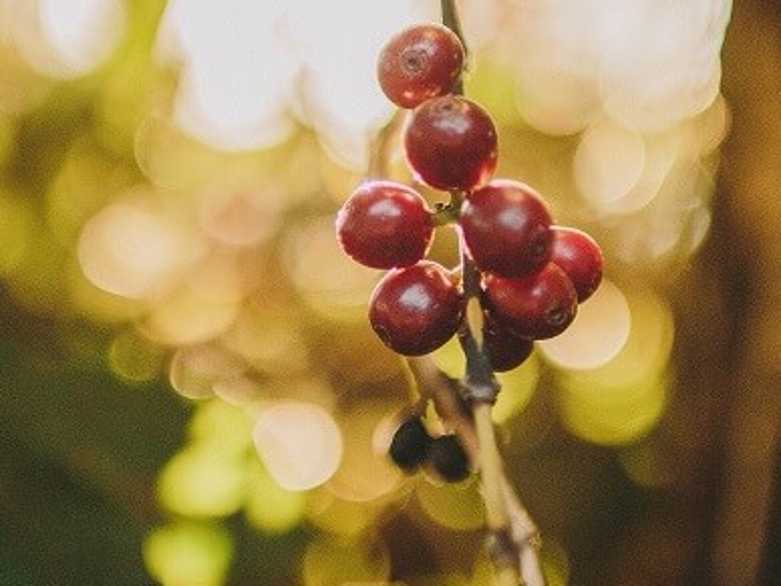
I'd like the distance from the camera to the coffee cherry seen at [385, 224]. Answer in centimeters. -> Somewhere near 27.2 cm.
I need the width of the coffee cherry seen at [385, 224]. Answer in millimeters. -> 14 mm, roughly.
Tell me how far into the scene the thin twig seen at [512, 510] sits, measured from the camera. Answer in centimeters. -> Depth: 24.5 cm.
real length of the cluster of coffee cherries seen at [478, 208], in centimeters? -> Around 5.1 cm, longest side.
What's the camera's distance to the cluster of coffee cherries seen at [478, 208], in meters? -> Maybe 0.266 m.
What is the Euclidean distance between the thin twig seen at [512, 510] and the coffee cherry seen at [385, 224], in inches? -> About 2.0 in.
